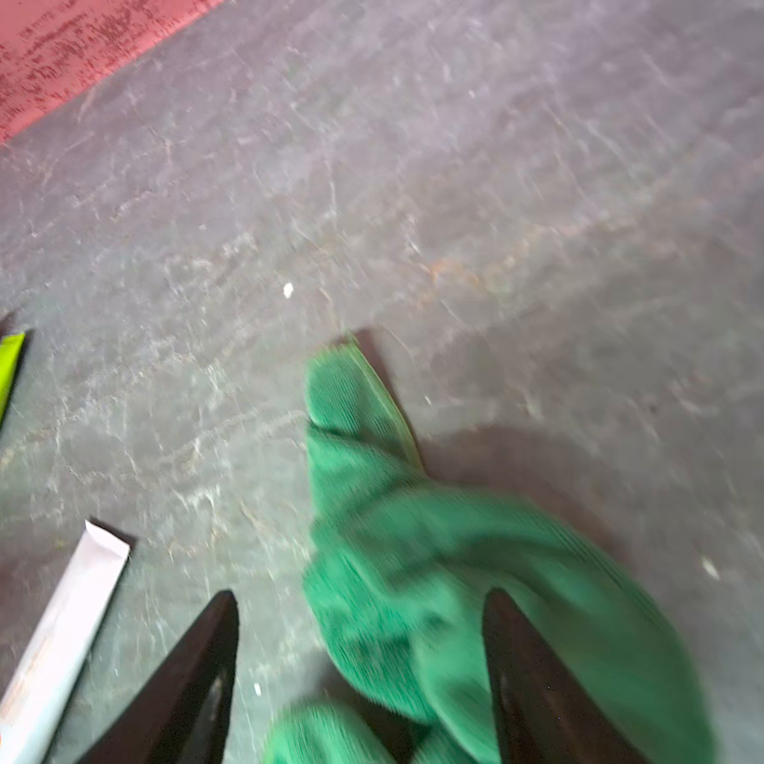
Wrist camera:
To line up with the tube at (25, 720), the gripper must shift left.
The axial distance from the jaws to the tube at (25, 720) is 80 millimetres.
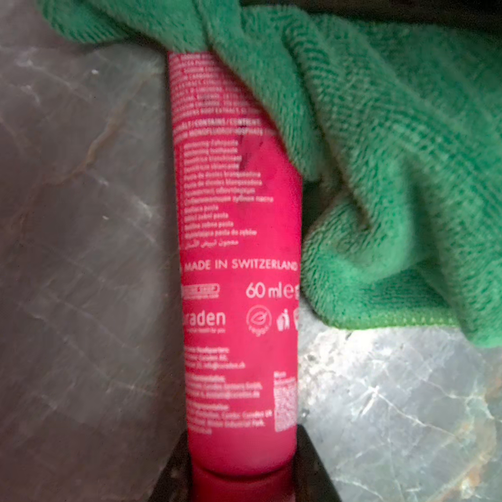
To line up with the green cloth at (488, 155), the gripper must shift right.
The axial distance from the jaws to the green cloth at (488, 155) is 7 millimetres.
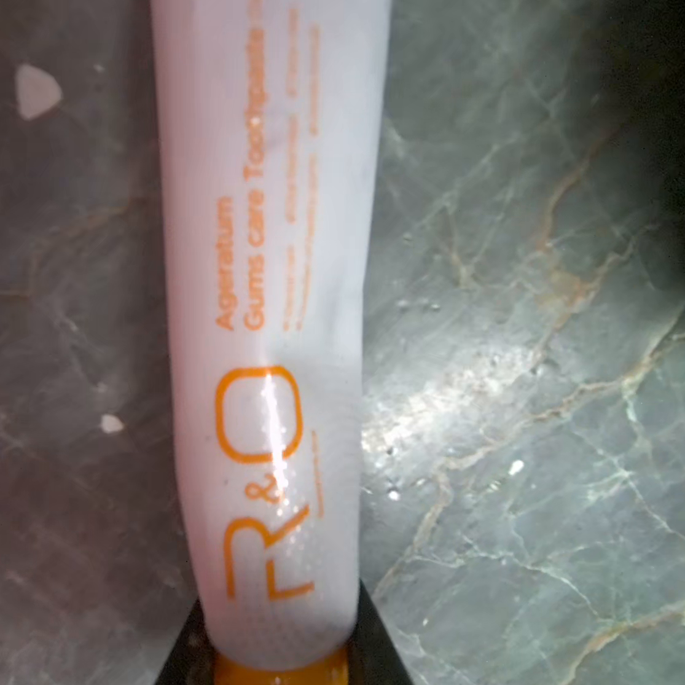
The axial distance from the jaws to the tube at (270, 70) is 12 millimetres.
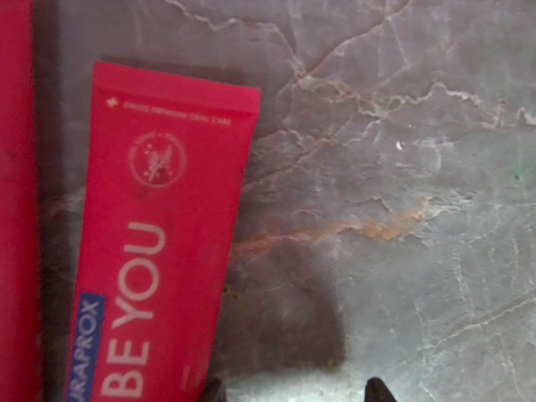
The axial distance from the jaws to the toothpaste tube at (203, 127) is 20 millimetres.
